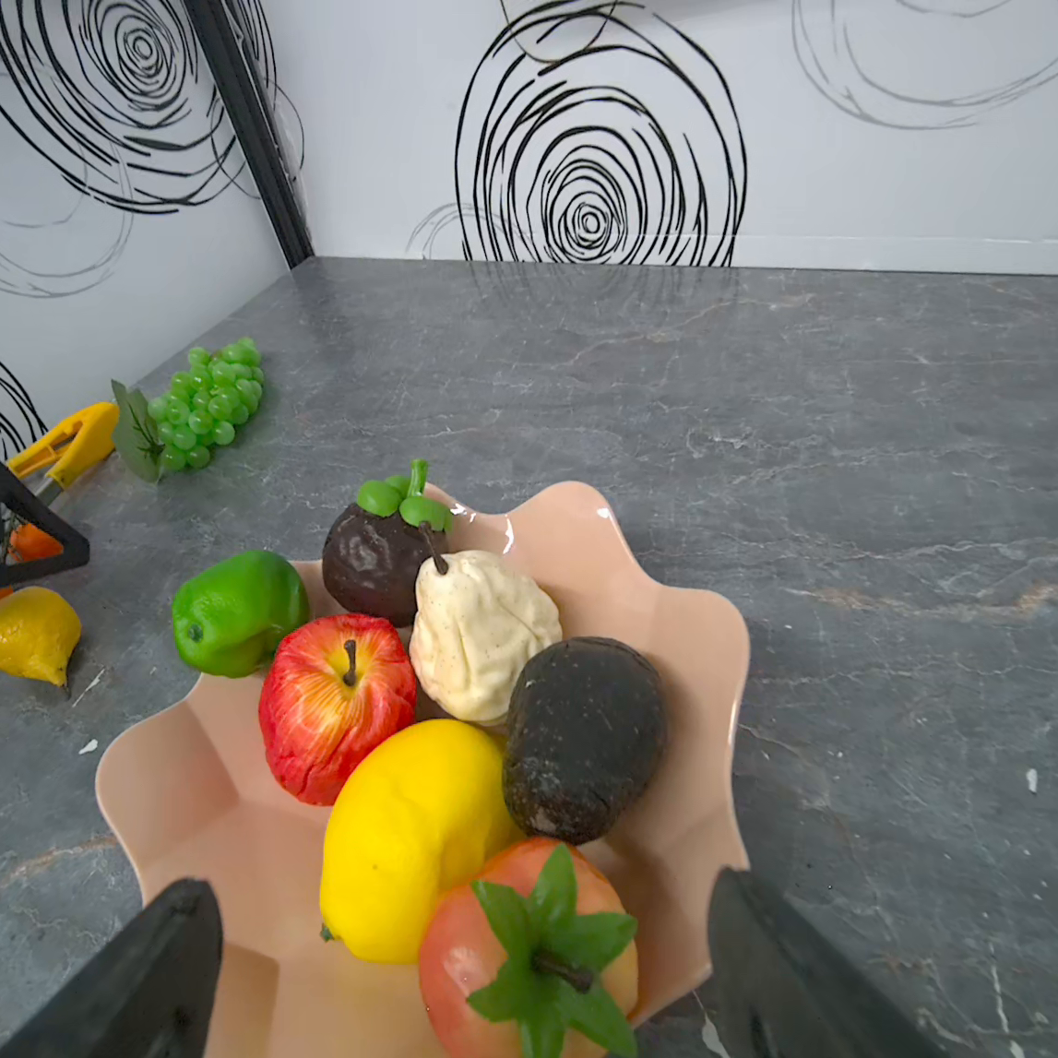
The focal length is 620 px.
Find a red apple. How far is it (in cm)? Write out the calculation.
Position in the image: (337, 697)
Opposite edges: (278, 647), (377, 745)
Span in the image = sqrt((377 - 278)**2 + (745 - 647)**2) = 139 px
Actual span ~ 5.3 cm
Distance from the camera = focal length * actual span / span in the image = 620 * 5.3 / 139 = 23.6 cm
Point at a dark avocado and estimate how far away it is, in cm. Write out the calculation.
Position in the image: (588, 705)
Opposite edges: (508, 734), (664, 747)
Span in the image = sqrt((664 - 508)**2 + (747 - 734)**2) = 157 px
Actual span ~ 5.2 cm
Distance from the camera = focal length * actual span / span in the image = 620 * 5.2 / 157 = 20.5 cm
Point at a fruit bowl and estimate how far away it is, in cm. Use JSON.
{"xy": [318, 1020], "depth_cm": 20.0}
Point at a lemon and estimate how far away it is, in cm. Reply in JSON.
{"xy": [23, 635], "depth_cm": 36.8}
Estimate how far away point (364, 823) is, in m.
0.21
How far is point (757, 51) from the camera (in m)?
0.49
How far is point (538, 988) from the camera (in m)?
0.15
